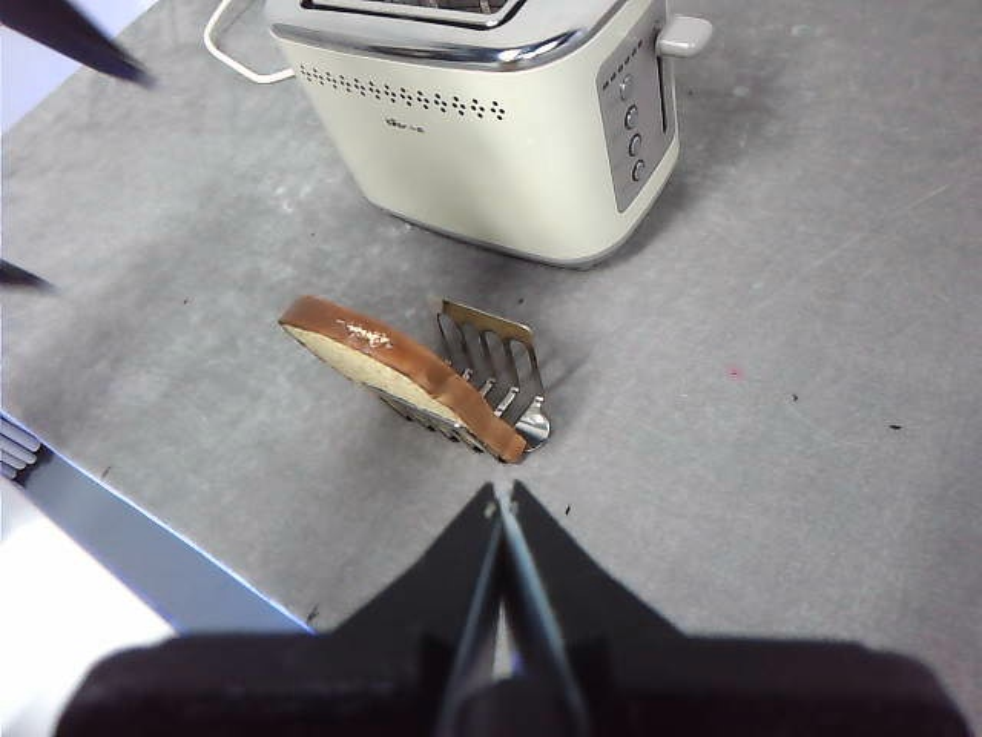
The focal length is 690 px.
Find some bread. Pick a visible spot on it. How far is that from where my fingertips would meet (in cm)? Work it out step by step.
Where the fingertips would meet: pixel (508, 532), depth: about 12.3 cm
Bread: pixel (373, 353), depth: about 31.5 cm
Ahead = object depth - fingertip depth = 31.5 - 12.3 = 19.2 cm
Right of the fingertips: about -6.0 cm
Down from the fingertips: about -3.5 cm
Total distance = sqrt(ahead^2 + right^2 + down^2) = sqrt(19.2^2 + (-6.0)^2 + (-3.5)^2) = 20.4 cm
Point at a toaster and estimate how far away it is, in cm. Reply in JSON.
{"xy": [510, 126], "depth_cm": 39.0}
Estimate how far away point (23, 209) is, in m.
0.737
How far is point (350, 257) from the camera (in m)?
0.568
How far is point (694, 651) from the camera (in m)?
0.057
